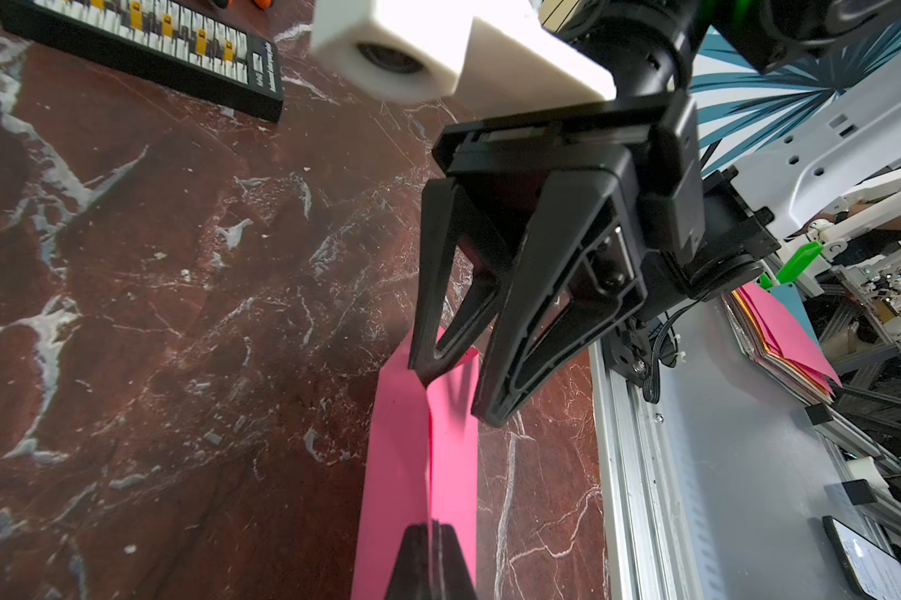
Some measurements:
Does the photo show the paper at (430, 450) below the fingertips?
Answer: no
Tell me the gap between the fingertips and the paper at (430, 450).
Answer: 2.0 cm
